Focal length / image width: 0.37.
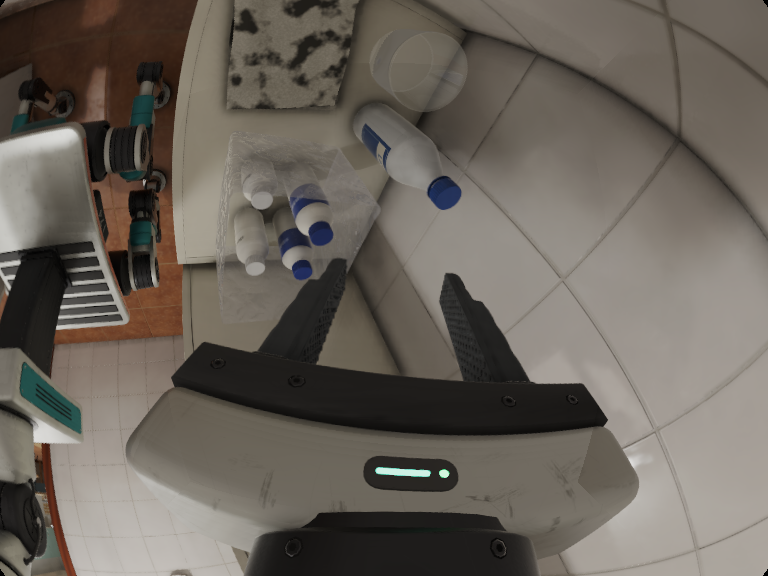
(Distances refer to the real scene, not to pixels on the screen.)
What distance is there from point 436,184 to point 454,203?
0.033 metres

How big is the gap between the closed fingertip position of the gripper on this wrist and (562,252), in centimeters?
20.4

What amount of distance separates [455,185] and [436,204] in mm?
30

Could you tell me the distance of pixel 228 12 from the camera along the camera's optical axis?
0.618 feet

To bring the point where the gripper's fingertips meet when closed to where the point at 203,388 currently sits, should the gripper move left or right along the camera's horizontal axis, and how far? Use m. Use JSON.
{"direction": "left", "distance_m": 0.054}

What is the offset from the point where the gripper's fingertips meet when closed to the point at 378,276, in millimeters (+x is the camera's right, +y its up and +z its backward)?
(-19, 18, -371)

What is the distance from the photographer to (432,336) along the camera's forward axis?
0.459m

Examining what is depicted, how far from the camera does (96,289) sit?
426mm

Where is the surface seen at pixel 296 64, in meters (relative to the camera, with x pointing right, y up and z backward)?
(-0.112, 0.286, -0.277)

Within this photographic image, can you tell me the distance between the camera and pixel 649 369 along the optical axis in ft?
0.625

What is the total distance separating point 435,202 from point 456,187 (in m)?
0.029

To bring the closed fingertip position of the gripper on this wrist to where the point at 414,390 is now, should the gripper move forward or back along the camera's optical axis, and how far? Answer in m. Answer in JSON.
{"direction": "back", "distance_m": 0.135}

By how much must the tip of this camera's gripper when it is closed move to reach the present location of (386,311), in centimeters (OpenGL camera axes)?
(-0.3, -5.1, -35.5)

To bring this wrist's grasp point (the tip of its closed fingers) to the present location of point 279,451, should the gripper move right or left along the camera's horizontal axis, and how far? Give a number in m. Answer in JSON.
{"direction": "left", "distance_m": 0.029}

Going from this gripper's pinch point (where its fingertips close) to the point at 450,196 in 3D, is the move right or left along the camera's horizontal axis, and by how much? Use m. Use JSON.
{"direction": "right", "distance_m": 0.065}

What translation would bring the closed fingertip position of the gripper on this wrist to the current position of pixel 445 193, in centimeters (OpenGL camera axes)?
(5.8, 9.6, -8.2)

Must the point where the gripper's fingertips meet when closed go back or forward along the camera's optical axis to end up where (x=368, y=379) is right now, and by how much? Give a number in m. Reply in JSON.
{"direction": "back", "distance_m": 0.133}

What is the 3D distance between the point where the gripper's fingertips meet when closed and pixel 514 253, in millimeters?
198

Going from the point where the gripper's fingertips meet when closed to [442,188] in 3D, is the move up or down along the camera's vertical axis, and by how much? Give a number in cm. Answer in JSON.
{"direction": "up", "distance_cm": 10.0}

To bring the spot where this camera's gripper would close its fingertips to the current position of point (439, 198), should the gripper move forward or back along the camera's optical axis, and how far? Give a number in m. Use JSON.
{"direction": "forward", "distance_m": 0.085}
